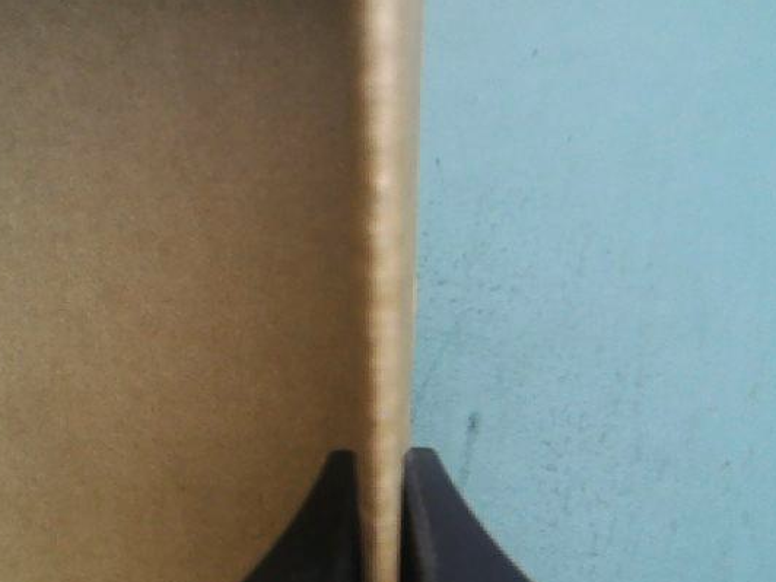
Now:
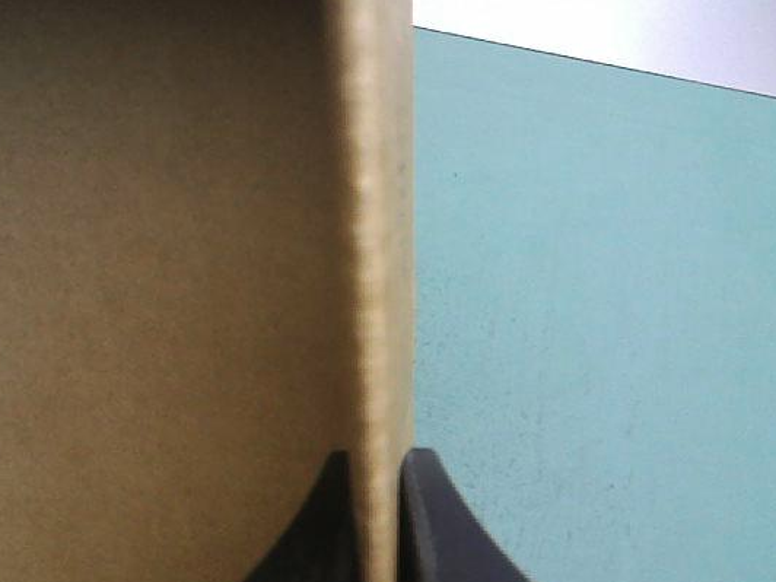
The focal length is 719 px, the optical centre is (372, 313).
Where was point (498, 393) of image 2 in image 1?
[587, 349]
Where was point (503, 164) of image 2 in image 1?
[598, 35]
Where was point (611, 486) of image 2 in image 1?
[729, 464]
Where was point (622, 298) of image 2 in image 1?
[751, 217]
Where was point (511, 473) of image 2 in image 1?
[602, 450]
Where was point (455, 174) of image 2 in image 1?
[534, 53]
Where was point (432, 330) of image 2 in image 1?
[503, 269]
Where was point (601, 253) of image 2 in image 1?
[726, 156]
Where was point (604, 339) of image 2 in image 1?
[726, 273]
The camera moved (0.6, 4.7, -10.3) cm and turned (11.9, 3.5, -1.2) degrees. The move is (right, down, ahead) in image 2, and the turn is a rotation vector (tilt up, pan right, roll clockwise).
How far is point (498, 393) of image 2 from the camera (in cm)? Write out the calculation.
In image 1: (587, 349)
Lens distortion: small
With the camera's turn undone = (587, 349) rotated by (-11.9, -3.5, 1.2) degrees = (544, 505)
Disparity in y = 505 - 393 = 112 px
Pixels from centre = 505 - 313 = 192 px
Depth = (focal length · move down - pixels from centre · move ahead) / disparity = (719 · 4.7 - 192 · (-10.3)) / 112 = (3379.3 - (-1977.6)) / 112 = 5356.9 / 112 = 47.8 cm
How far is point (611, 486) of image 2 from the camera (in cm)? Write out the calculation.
In image 1: (729, 464)
Lens distortion: small
With the camera's turn undone = (729, 464) rotated by (-11.9, -3.5, 1.2) degrees = (693, 630)
Disparity in y = 630 - 486 = 144 px
Pixels from centre = 630 - 313 = 317 px
Depth = (focal length · move down - pixels from centre · move ahead) / disparity = (719 · 4.7 - 317 · (-10.3)) / 144 = (3379.3 - (-3265.1)) / 144 = 6644.4 / 144 = 46.1 cm
